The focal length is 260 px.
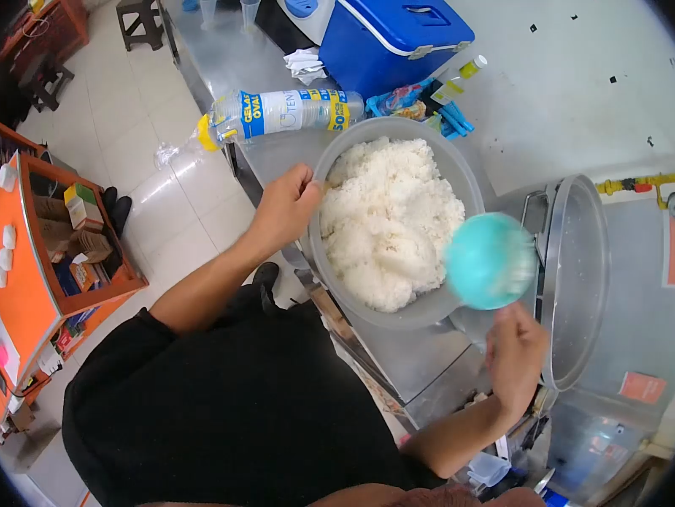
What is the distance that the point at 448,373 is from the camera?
0.739 meters

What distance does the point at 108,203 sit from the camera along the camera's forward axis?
1.045 meters

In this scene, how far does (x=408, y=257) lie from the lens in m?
0.356

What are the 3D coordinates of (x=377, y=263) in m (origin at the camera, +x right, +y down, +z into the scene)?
(0.065, 0.016, 0.414)

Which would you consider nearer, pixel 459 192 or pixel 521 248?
pixel 521 248

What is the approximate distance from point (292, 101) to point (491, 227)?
441mm

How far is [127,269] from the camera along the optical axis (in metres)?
0.995

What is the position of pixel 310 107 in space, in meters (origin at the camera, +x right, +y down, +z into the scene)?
(-0.057, -0.309, 0.484)

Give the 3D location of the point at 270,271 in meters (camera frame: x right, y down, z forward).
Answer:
(-0.325, 0.088, 1.218)

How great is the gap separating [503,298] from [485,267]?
0.128 feet

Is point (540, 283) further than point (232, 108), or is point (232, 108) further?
point (232, 108)

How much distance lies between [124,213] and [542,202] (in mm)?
1746

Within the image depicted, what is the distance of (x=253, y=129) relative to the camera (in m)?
0.467

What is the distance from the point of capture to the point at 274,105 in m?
0.448

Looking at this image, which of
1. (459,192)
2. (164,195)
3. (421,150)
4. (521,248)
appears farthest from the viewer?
(164,195)

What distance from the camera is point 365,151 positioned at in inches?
16.66

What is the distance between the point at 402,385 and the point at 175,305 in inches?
24.57

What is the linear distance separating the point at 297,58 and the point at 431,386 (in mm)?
1012

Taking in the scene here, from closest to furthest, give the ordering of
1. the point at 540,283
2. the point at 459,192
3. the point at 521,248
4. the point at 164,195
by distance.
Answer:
the point at 521,248 < the point at 540,283 < the point at 459,192 < the point at 164,195

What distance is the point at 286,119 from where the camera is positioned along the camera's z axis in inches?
18.76

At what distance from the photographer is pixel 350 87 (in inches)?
21.64

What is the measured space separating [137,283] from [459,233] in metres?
1.449

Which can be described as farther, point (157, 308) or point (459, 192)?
point (459, 192)
